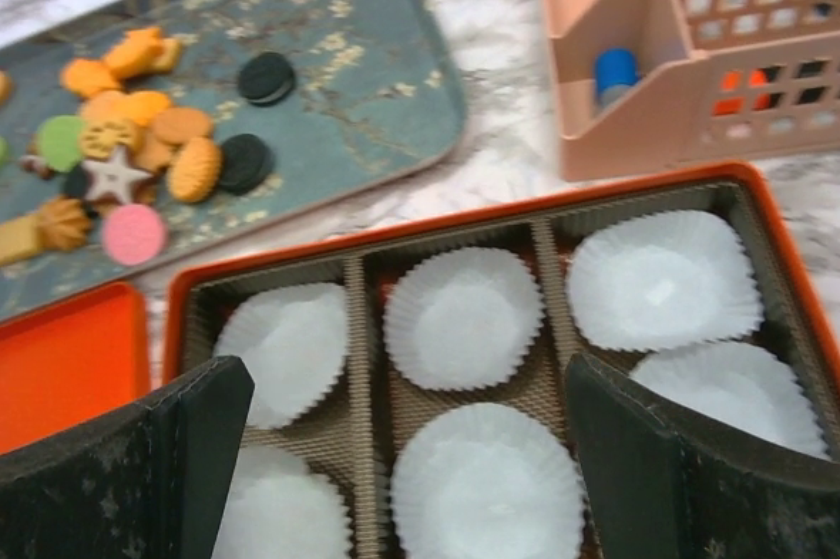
1. Suppose I mirror this picture across its vertical axis. Would the orange lid then appear on the left or right? Format: JSON
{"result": "right"}
2. Would tapping the pink cookie from the left move it closer to the middle of the image? Format: JSON
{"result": "yes"}
